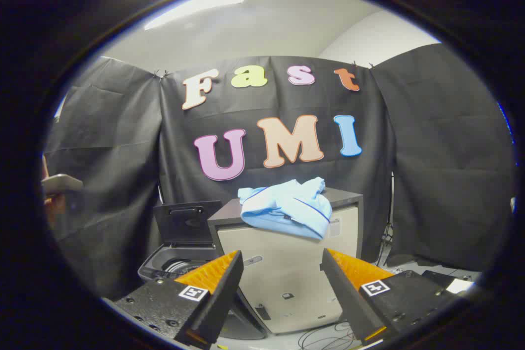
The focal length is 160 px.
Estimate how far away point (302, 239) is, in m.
0.347
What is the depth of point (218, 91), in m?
0.755
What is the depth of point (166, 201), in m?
0.767
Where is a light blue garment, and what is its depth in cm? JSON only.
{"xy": [285, 207], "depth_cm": 30.8}
